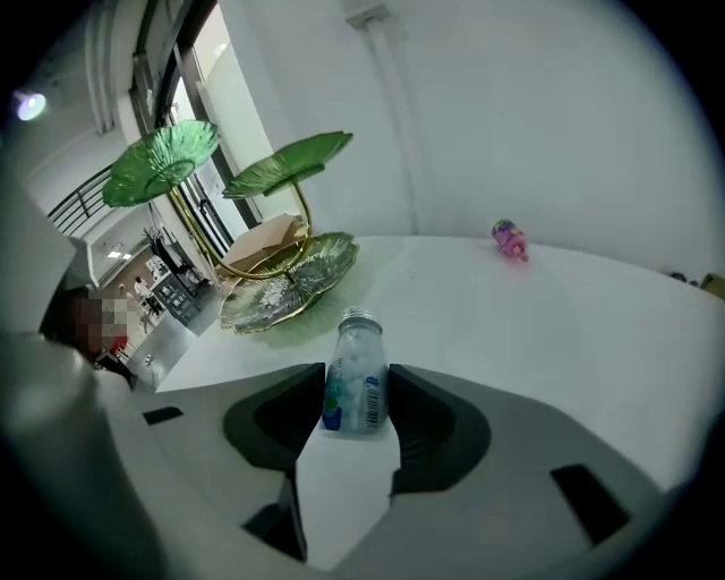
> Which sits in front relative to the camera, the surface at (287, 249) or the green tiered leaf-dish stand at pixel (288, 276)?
It's the green tiered leaf-dish stand at pixel (288, 276).
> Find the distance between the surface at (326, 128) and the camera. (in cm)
Depth: 31.7 centimeters.
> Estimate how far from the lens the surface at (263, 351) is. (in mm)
Depth: 209 millimeters.
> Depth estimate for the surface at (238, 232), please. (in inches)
60.3 inches, roughly.
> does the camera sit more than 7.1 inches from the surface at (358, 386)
No.
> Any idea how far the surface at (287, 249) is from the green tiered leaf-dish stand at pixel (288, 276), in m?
Roughly 0.119 meters in a straight line.
